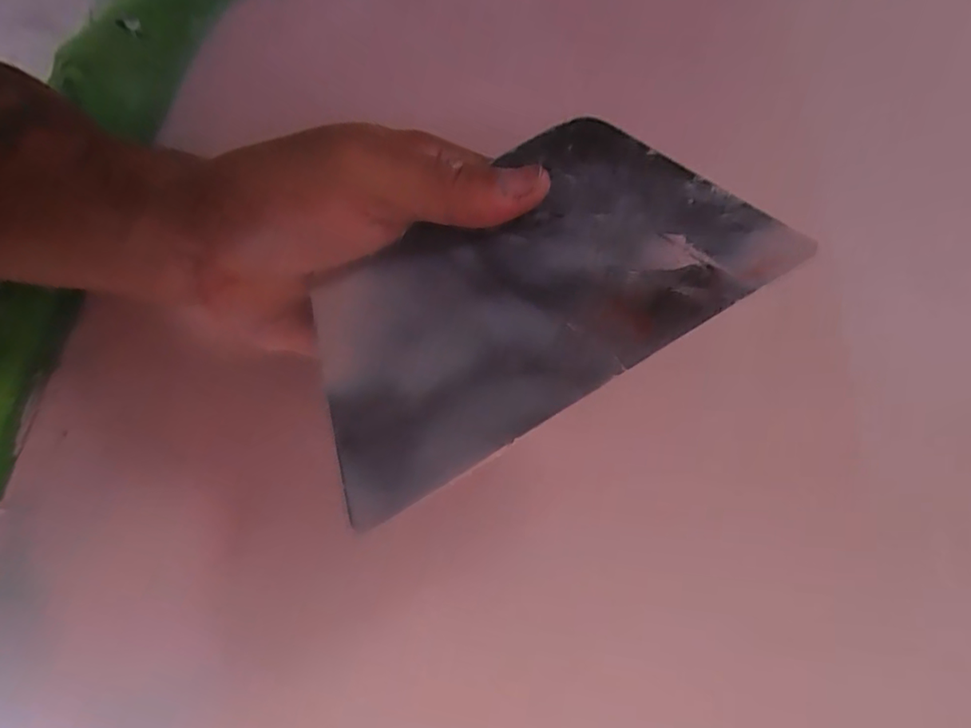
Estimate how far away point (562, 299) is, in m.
0.176
